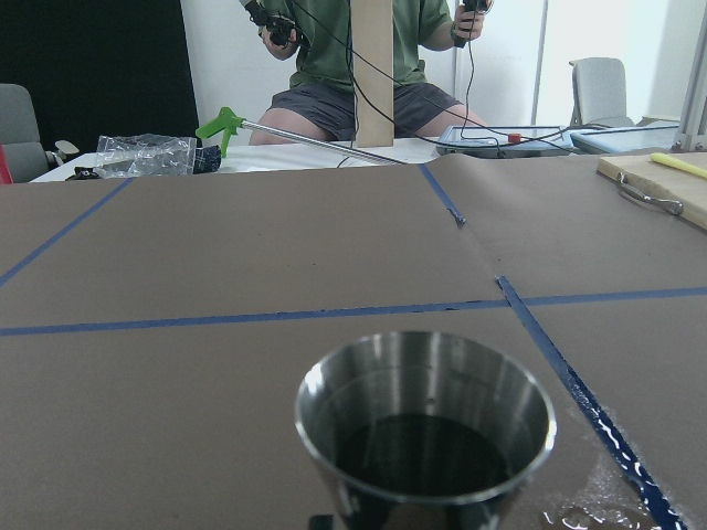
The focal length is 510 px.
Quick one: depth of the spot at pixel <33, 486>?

23.1 cm

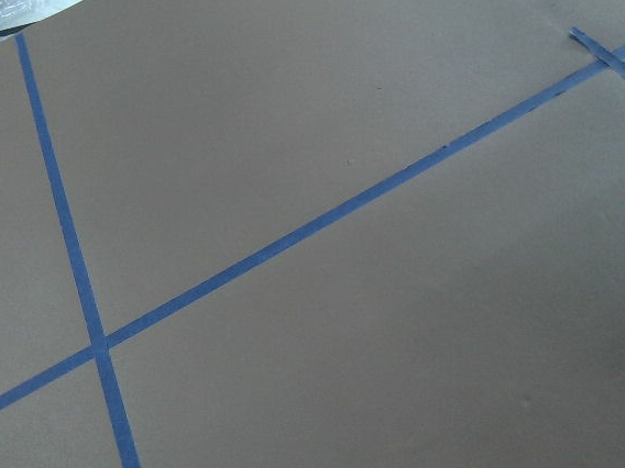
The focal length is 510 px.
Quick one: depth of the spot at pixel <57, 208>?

41.2 cm

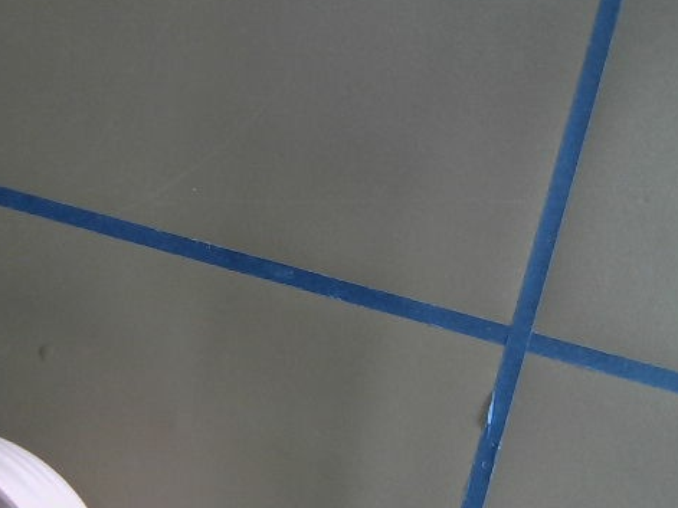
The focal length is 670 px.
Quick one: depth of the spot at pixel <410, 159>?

33.3 cm

